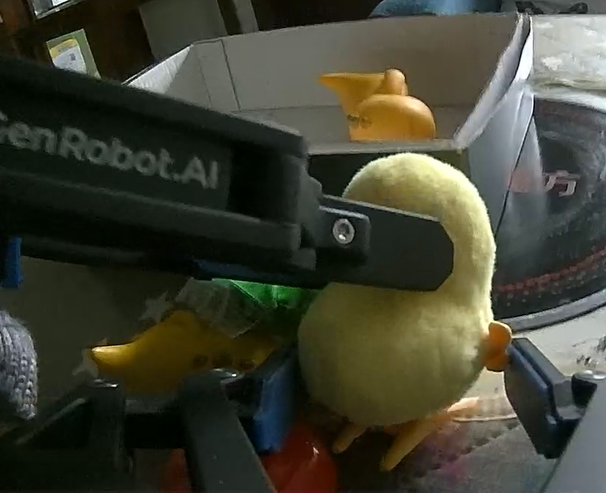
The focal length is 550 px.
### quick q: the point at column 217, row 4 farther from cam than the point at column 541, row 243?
yes

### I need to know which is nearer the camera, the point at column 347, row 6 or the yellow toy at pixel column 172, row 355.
the yellow toy at pixel column 172, row 355

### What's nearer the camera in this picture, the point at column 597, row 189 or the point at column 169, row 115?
the point at column 169, row 115

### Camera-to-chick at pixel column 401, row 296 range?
13 cm

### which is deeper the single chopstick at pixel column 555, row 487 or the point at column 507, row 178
This image doesn't seem to have a single chopstick in it.

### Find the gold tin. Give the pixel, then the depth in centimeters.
I can't find the gold tin in this picture.

